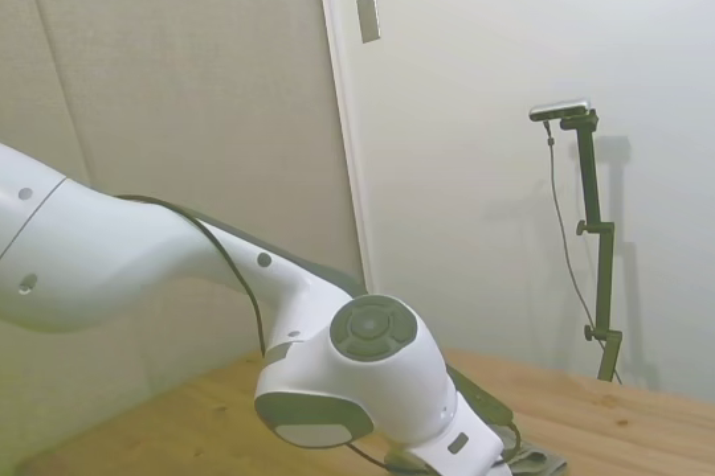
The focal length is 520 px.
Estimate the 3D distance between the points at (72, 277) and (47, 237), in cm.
3.0
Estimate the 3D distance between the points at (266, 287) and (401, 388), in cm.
17.9
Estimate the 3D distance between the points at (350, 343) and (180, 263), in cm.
15.9
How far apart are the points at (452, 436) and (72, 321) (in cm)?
33.3
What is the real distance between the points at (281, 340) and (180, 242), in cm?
12.8
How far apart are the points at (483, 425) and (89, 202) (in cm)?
38.4
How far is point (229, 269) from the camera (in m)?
0.49
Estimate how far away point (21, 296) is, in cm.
34.1
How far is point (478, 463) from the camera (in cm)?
47.7
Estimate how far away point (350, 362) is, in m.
0.41
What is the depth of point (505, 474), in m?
0.50
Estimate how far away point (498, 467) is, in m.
0.50
